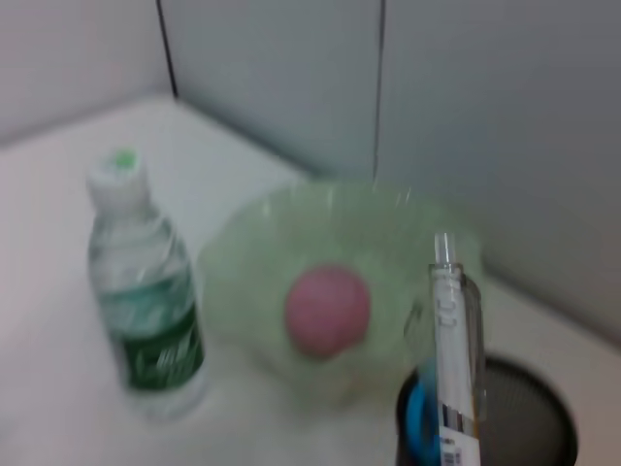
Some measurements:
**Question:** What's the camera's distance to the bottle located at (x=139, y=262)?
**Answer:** 343 millimeters.

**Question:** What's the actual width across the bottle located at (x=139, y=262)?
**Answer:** Something like 57 millimeters.

